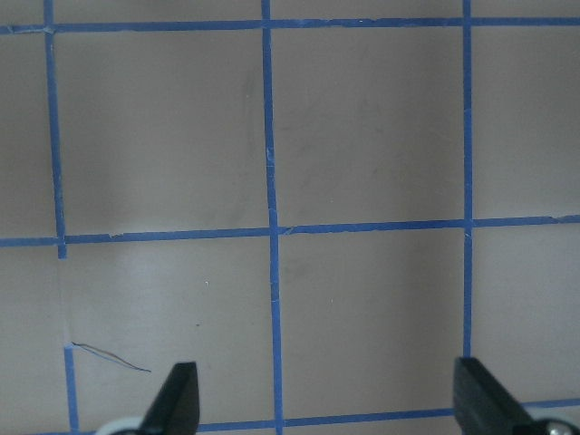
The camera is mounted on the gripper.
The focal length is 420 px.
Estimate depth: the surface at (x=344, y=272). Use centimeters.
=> Close to 50.9 cm.
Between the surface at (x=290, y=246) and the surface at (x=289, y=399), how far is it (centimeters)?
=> They're about 19.0 cm apart.
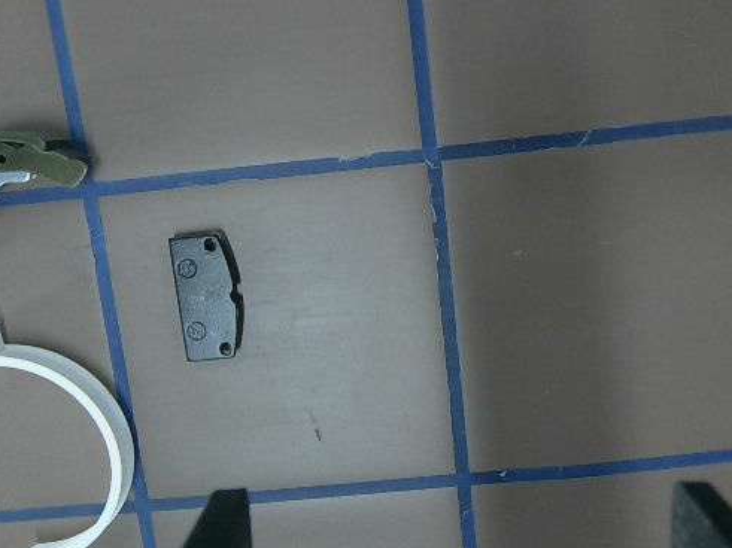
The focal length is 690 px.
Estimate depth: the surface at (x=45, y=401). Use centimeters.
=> Close to 52.0 cm.
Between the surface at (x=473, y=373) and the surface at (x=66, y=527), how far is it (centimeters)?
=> They're about 32.9 cm apart.
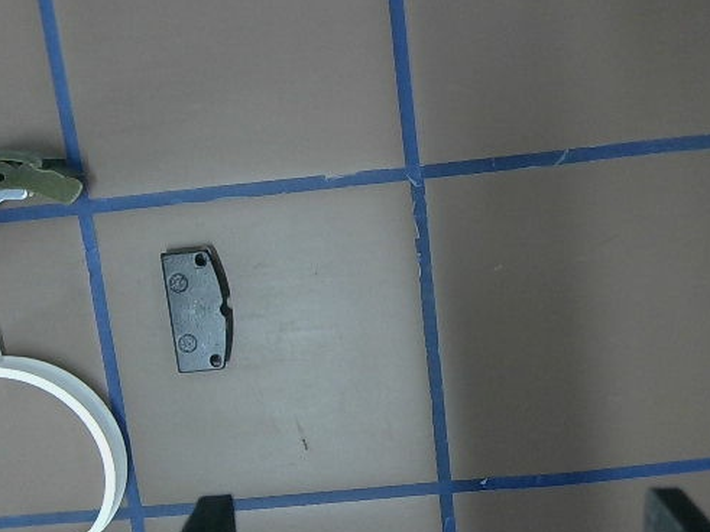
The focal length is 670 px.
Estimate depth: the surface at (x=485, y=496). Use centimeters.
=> Close to 50.5 cm.
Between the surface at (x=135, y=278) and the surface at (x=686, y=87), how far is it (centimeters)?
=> They're about 40.9 cm apart.
